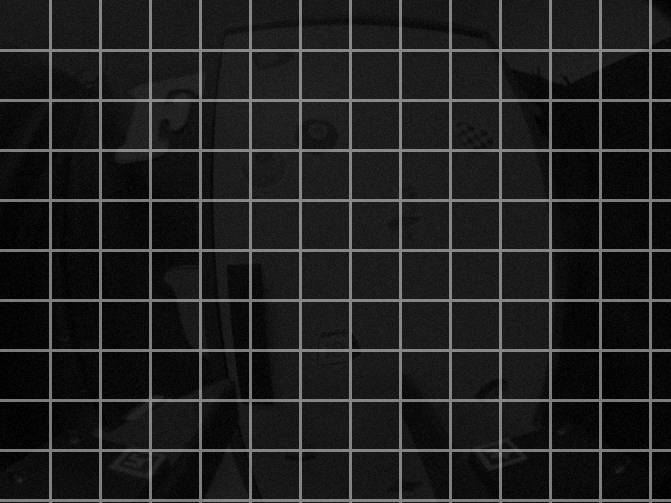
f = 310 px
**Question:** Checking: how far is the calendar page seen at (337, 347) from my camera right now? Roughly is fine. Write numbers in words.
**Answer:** Twenty-seven centimetres

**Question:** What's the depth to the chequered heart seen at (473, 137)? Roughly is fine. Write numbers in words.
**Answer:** Twenty-nine centimetres

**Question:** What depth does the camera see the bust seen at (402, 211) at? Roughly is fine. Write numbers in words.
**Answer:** Twenty-eight centimetres

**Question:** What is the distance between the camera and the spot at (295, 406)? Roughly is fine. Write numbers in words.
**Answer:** Twenty-seven centimetres

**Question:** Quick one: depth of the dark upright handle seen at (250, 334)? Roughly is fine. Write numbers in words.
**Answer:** Twenty-six centimetres

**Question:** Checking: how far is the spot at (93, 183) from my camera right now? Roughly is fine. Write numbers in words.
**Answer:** Sixty-eight centimetres

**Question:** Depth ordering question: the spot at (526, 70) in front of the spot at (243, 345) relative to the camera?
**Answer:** Nope

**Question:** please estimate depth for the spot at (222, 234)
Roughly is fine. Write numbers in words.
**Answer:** Twenty-seven centimetres

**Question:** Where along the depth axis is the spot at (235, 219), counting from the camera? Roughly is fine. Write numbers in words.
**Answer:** Twenty-seven centimetres

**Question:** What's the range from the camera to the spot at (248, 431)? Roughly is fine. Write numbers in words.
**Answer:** Twenty-seven centimetres

